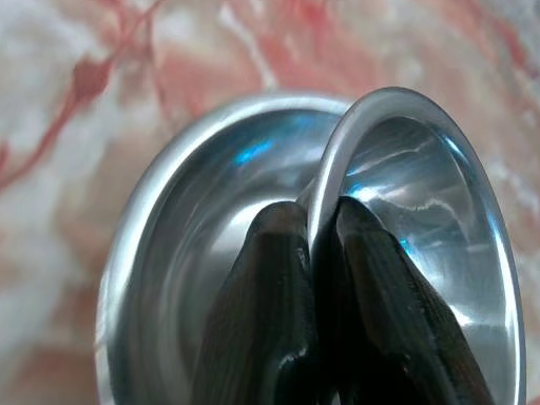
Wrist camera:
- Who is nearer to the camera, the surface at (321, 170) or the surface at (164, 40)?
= surface at (321, 170)
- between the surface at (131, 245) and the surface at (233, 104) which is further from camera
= surface at (233, 104)
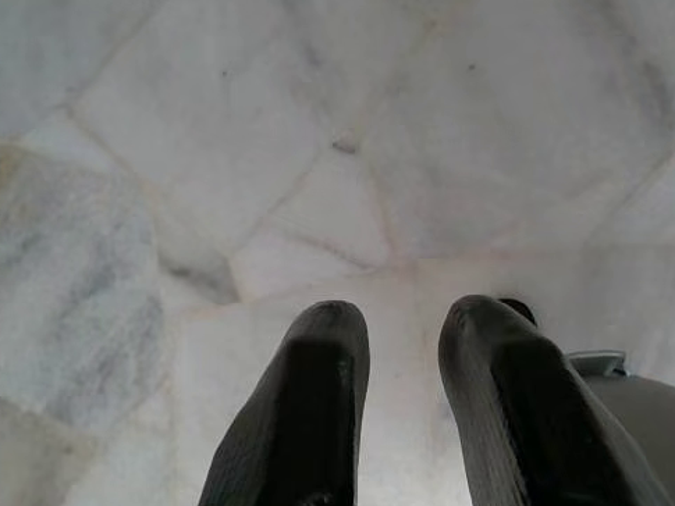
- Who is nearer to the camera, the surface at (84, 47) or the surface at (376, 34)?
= surface at (376, 34)
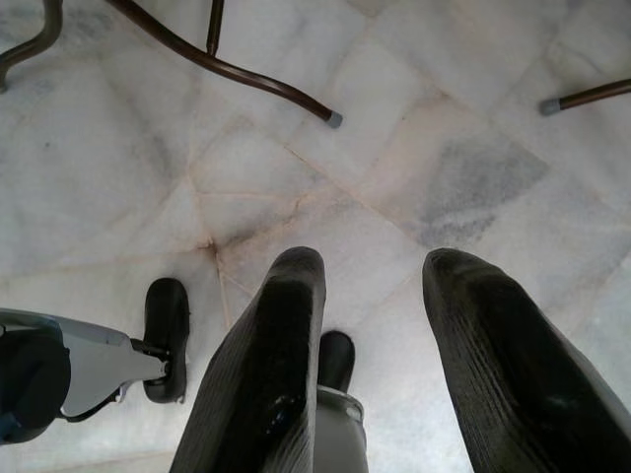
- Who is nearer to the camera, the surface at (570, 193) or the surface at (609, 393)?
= surface at (609, 393)
